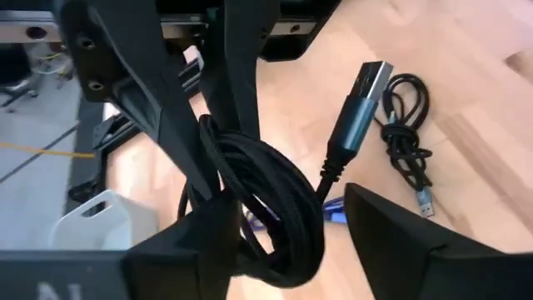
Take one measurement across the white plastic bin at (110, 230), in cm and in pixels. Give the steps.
True size ≈ 14.5 cm
Edge pixels: (59, 220), (157, 220)
Apparent size = 157 − 59 = 98 px
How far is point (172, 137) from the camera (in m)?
0.103
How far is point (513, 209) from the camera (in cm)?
24.0
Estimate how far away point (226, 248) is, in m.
0.081
